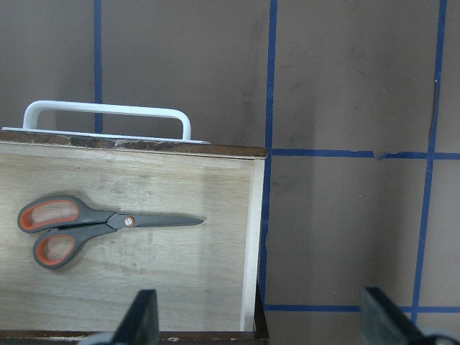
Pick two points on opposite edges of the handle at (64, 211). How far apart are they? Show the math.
Actual size ≈ 3.3 cm
Opposite edges: (62, 195), (66, 225)
Size in pixels = √((66 − 62)² + (225 − 195)²) = 30 px
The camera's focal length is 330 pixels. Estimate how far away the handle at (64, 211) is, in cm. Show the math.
Distance from the camera = focal length × actual size ÷ size in pixels = 330 × 3.3 ÷ 30 = 36.3 cm
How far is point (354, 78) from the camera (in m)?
0.472
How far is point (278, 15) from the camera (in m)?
0.461
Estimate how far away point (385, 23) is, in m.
0.463
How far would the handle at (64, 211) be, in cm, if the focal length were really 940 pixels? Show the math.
Distance from the camera = focal length × actual size ÷ size in pixels = 940 × 3.3 ÷ 30 = 103.4 cm
